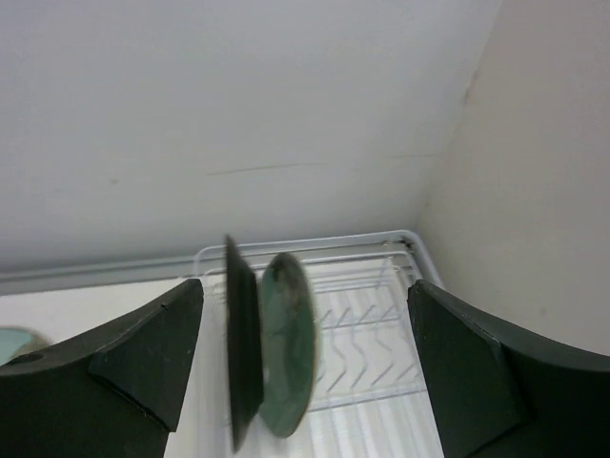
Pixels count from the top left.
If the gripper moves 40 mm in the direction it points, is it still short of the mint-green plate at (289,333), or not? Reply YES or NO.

YES

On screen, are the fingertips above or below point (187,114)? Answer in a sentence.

The fingertips appear below point (187,114) in the shot.

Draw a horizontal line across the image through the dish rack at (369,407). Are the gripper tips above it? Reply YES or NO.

YES.

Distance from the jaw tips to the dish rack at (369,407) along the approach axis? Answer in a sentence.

The forward offset of the dish rack at (369,407) from the gripper's fingertips along the tool axis is 6.3 cm.

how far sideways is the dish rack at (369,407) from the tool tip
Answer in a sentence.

Measured left/right from the fingertips, the dish rack at (369,407) sits 7.7 cm to the right.

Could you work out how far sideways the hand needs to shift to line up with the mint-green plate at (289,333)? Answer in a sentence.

The left-right offset of the mint-green plate at (289,333) with respect to the end effector is 2.0 cm to the left.

